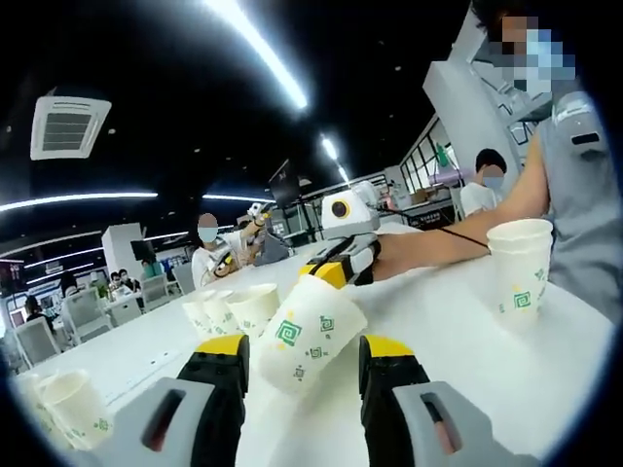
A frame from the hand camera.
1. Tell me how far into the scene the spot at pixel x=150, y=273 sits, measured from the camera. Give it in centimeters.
About 284.9cm from the camera.
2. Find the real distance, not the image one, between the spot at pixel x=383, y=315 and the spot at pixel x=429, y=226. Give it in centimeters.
approx 291.0cm
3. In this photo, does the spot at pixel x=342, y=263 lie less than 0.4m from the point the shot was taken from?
Yes.
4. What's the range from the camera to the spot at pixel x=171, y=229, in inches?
200.7in.
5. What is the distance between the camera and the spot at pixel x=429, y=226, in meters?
The depth is 2.622m.
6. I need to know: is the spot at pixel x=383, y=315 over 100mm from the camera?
Yes.
